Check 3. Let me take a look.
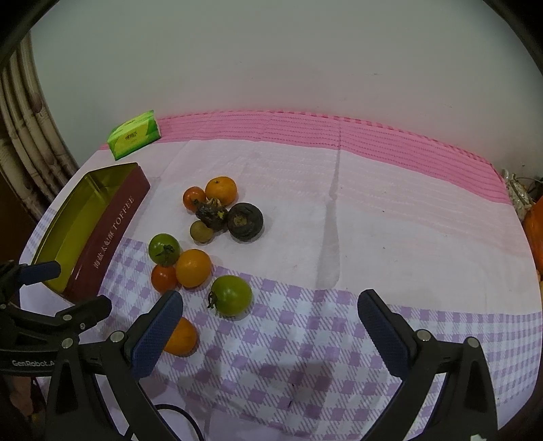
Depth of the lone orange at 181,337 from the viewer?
Along the camera's viewing axis, the lone orange at 181,337 is 14.9 cm out.

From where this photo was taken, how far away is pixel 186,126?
The camera is separated from pixel 186,126 by 44.0 cm.

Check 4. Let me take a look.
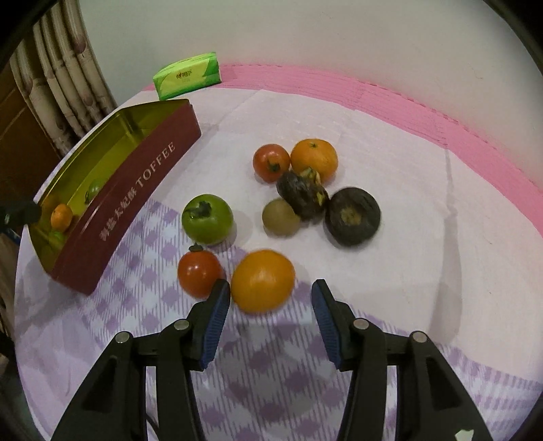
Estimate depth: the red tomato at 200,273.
The red tomato at 200,273 appears at a camera distance of 11.3 cm.

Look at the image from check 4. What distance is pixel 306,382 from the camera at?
The distance between the camera and pixel 306,382 comes out to 10.0 cm.

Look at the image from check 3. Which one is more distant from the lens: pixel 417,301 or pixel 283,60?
Seen from the camera, of pixel 417,301 and pixel 283,60 the further one is pixel 283,60.

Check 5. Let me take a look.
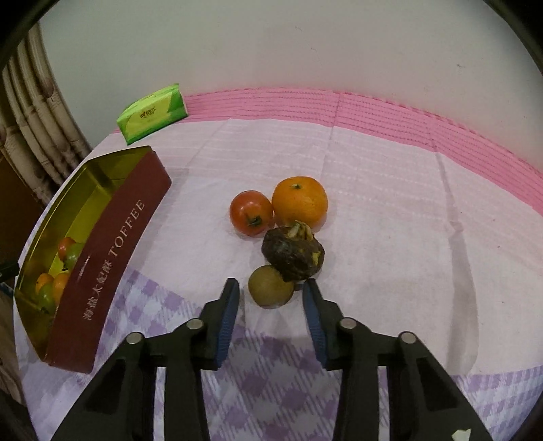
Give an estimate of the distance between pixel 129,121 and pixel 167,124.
The straight-line distance between pixel 129,121 and pixel 167,124 is 7.8 cm.

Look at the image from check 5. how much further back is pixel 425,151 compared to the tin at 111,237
Behind the tin at 111,237, at a greater camera distance, sits pixel 425,151, by 5.5 cm.

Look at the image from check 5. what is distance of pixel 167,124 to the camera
The photo places pixel 167,124 at a depth of 32.2 cm.

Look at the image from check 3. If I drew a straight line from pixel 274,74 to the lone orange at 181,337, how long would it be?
distance from pixel 274,74 to the lone orange at 181,337 is roughly 49.0 cm

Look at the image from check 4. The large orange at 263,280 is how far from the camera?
The z-distance from the camera to the large orange at 263,280 is 10.7 cm.

